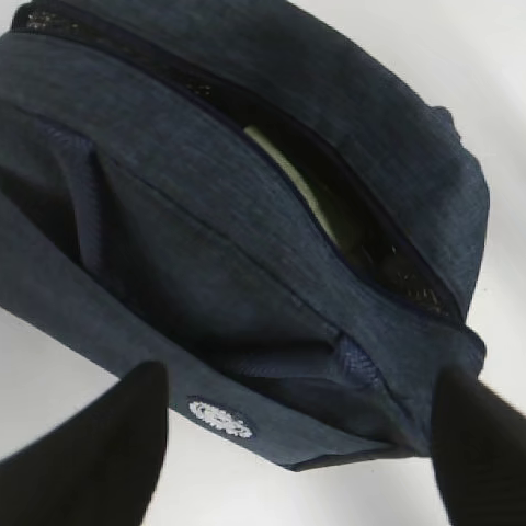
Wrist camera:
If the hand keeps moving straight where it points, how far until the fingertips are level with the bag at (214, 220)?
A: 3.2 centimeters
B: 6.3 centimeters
B
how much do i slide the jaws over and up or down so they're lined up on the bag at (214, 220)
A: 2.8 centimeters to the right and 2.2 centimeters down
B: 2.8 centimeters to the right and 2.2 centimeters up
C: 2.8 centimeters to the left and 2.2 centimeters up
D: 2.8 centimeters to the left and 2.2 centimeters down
C
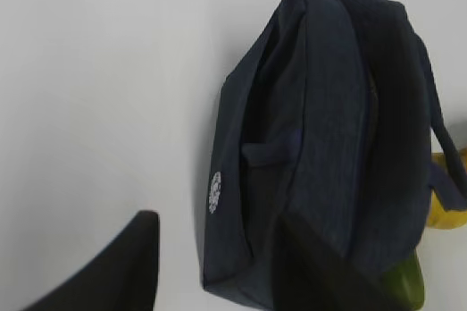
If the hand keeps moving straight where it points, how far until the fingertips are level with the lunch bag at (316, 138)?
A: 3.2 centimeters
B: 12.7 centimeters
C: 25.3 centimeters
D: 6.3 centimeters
B
